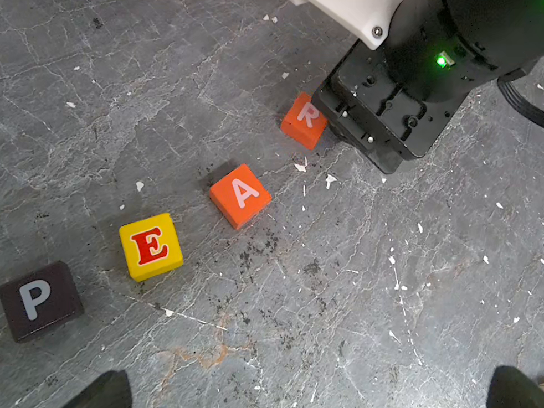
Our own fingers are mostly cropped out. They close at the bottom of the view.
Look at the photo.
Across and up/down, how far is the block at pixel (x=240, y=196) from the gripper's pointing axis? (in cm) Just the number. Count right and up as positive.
(-4.5, -2.8)
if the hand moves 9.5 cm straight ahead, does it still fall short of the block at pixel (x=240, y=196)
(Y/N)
Y.
